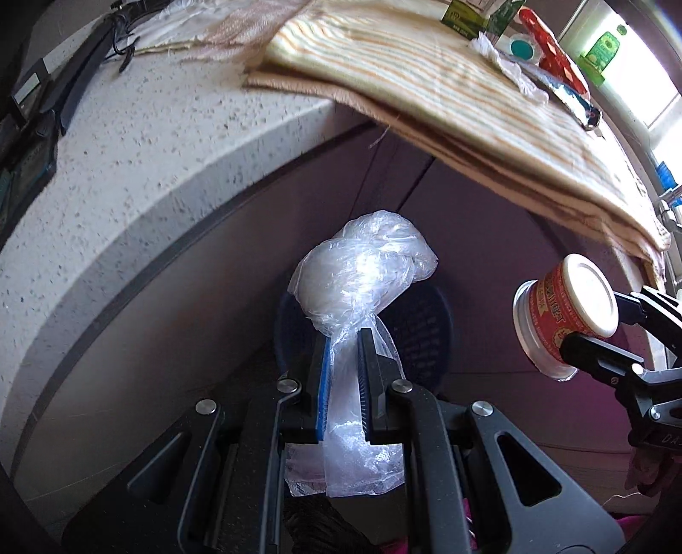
Query: need distance the point at <294, 48> to the point at <353, 270>
In inches, please.
Result: I'd say 4.5 in.
Query: What's the camera depth reading for the point at <258, 85> (inches)?
Result: Maybe 3.9 in.
Query: How far apart are the point at <203, 196> and the point at <221, 77> in real space, point to point (inches)?
Result: Roughly 2.8 in in a straight line.
